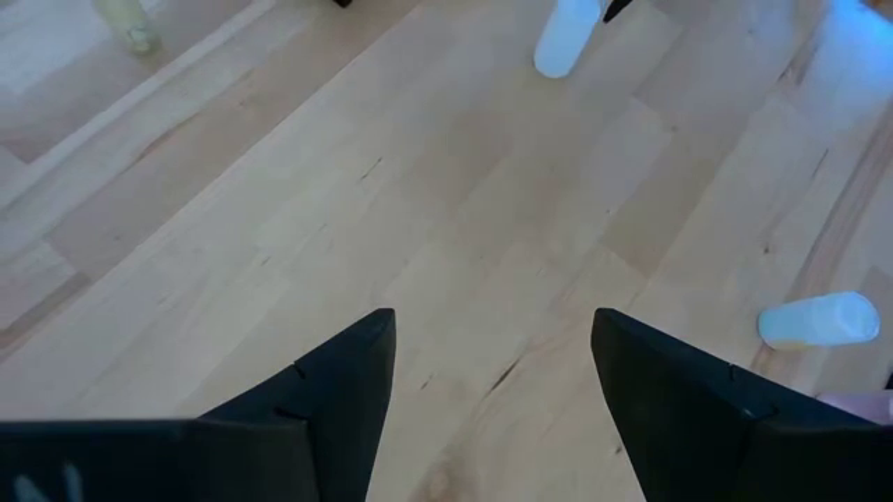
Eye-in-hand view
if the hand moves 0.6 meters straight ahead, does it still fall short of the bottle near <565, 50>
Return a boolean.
false
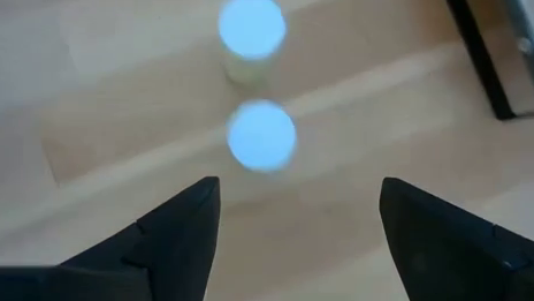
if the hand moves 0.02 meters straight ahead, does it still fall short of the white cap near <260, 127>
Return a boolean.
true
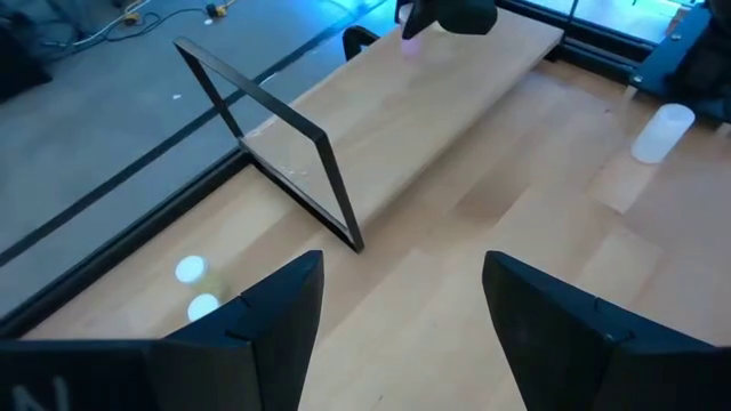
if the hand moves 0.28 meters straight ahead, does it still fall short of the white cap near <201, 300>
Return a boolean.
false
